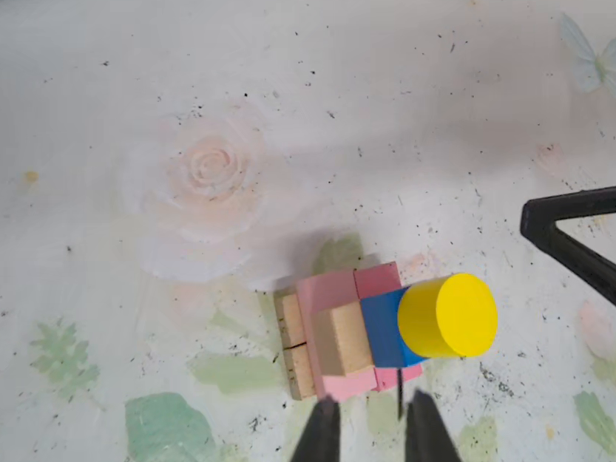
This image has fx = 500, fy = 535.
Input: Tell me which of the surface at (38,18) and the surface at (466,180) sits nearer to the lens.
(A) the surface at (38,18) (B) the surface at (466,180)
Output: A
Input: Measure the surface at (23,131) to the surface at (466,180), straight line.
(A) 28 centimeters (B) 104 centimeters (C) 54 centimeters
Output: A
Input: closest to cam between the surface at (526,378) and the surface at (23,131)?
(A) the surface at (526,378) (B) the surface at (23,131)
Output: B
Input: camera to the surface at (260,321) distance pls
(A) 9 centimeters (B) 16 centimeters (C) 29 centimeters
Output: C
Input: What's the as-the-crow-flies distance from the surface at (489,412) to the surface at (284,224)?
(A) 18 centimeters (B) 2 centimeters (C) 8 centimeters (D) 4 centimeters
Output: A
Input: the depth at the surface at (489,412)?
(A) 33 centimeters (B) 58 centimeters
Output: A
